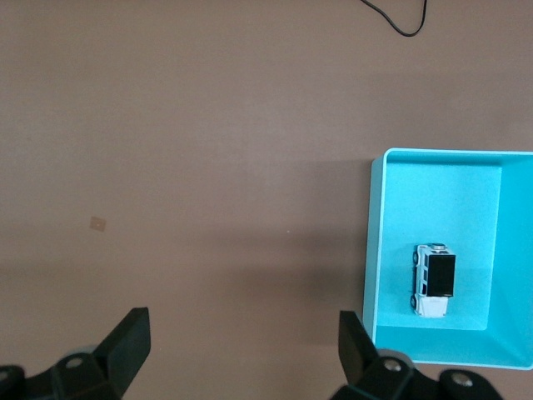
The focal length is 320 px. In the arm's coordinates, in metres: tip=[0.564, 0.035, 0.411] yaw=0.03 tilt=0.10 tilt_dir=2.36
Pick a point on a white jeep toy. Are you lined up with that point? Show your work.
White jeep toy: at (434, 258)
Spot straight below the gripper: (276, 223)
Offset right in the image ≈ 0.254 m
Offset up in the image ≈ -0.054 m
Image right, in the arm's axes = (cos(yaw), sin(yaw)) = (cos(0.03), sin(0.03)) = (1.000, 0.030)
Image up, in the arm's axes = (-sin(yaw), cos(yaw)) = (-0.030, 1.000)
Move = offset right · image right + offset up · image up = 0.254 · (1.000, 0.030) + (-0.054) · (-0.030, 1.000) = (0.256, -0.046) m
Goal = tip + move = (0.564, 0.035) + (0.256, -0.046) = (0.820, -0.011) m
Length of the move = √(0.256² + (-0.046)²) = 0.260 m
Lined up (within 0.02 m)? 0.260 ≥ 0.02, so no
